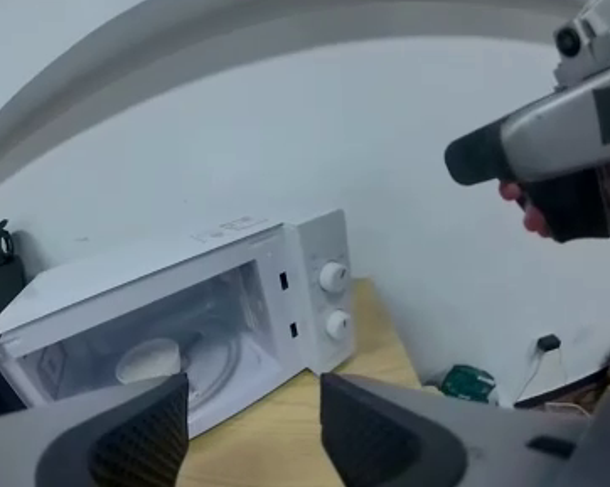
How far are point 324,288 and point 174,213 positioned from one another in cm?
52.6

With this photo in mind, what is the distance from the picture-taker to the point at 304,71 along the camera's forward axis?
0.546 meters

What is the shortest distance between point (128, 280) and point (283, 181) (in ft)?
1.553

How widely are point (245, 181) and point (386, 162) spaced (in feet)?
1.150

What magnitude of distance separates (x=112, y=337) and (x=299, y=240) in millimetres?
433

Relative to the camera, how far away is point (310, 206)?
638 mm

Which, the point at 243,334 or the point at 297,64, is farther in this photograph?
the point at 297,64

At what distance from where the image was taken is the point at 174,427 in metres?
0.069

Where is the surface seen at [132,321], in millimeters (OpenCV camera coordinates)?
(-352, 162, 436)

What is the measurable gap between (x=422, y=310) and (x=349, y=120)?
547 mm

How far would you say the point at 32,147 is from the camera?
23.02 inches

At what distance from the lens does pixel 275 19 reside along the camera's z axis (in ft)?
1.657

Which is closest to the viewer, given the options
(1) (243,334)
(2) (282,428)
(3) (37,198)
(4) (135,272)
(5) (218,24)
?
(4) (135,272)

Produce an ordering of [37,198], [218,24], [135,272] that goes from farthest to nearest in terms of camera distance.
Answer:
[37,198] → [218,24] → [135,272]

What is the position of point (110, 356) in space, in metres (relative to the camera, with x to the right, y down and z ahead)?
(-0.366, 0.220, 0.374)

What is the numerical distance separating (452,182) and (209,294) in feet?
2.097

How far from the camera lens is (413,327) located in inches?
28.48

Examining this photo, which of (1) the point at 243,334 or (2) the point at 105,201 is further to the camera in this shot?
(2) the point at 105,201

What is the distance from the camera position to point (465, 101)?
0.548 m

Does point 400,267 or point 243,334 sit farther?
point 400,267

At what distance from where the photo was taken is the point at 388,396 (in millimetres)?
68

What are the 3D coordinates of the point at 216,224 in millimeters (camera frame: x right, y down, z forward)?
(-129, -28, 357)

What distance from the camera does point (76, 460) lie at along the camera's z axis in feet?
0.092
